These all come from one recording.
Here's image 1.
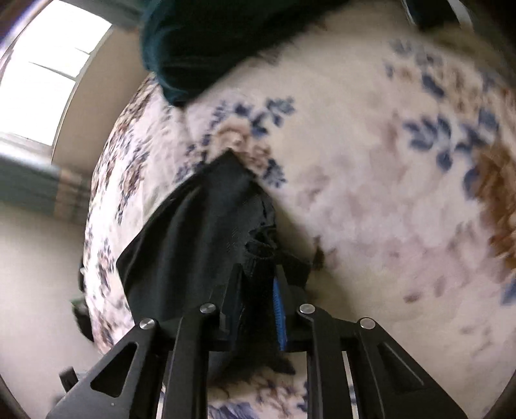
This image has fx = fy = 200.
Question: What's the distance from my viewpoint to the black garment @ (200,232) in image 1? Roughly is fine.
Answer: 0.25 metres

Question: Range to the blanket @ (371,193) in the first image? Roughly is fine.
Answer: 0.17 metres

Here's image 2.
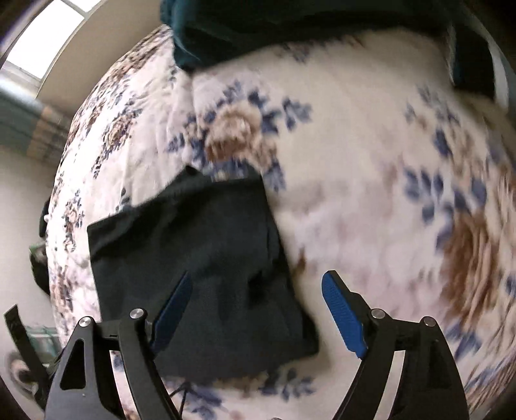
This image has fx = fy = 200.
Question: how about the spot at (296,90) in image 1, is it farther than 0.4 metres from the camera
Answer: nope

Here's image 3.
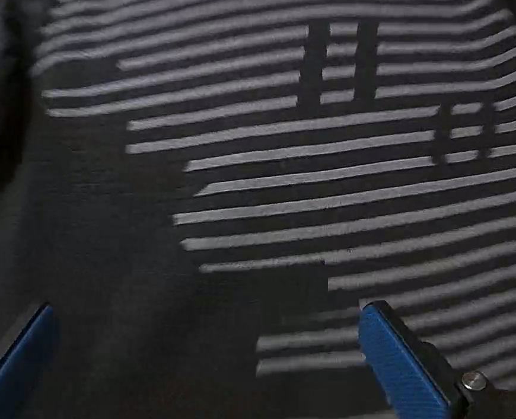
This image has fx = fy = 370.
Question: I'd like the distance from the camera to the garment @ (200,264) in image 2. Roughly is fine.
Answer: 0.23 metres

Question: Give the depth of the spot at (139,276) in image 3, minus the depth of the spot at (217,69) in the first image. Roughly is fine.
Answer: -0.11 metres

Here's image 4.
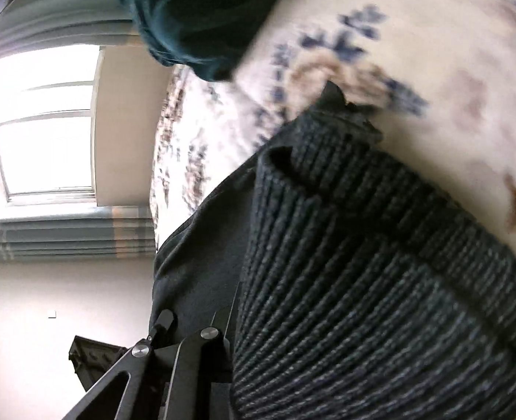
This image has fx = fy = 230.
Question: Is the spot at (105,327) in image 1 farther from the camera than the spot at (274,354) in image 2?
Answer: yep

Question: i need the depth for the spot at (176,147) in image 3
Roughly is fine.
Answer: 0.23 metres

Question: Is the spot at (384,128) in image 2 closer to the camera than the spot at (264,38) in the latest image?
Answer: yep

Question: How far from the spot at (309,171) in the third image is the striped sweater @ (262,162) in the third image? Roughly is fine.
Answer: 0.03 metres

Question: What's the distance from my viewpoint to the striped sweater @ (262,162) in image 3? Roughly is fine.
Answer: 0.23 metres

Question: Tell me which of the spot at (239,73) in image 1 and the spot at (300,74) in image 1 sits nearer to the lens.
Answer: the spot at (300,74) in image 1

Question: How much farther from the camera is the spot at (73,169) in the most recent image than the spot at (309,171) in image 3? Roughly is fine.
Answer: 1.27 metres

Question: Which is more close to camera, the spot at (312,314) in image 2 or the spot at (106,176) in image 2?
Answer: the spot at (312,314) in image 2

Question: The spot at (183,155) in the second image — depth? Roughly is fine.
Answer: 0.31 metres

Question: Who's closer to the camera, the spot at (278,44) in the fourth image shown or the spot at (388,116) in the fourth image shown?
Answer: the spot at (388,116) in the fourth image shown

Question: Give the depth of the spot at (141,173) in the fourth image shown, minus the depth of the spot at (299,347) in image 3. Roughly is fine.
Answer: 1.42 metres

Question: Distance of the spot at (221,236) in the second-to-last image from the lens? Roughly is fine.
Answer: 0.23 metres

